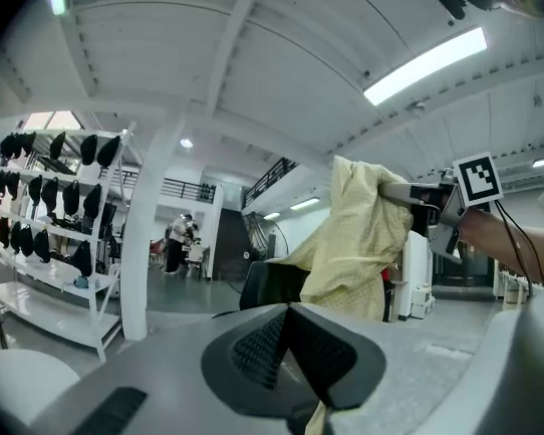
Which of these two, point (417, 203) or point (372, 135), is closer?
point (417, 203)

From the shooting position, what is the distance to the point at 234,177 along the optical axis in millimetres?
7735

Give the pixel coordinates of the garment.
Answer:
[355,234]

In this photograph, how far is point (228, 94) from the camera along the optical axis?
1631 millimetres

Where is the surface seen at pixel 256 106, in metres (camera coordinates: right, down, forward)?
(-0.233, -1.469, 1.793)

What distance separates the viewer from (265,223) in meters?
5.672

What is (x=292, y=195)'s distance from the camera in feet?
14.190

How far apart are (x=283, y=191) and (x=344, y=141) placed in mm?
2061

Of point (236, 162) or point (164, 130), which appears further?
point (236, 162)

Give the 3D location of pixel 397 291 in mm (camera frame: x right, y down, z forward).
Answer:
(2157, 1282, 1928)

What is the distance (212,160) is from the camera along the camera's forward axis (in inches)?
270.84

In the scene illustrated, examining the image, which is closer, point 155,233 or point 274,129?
point 274,129

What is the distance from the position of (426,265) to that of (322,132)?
3758mm

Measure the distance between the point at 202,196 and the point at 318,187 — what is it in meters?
5.738

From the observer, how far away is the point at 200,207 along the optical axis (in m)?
6.922

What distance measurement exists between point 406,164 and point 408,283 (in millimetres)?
2236

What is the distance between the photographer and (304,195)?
14.701ft

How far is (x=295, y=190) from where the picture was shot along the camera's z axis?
390.1 cm
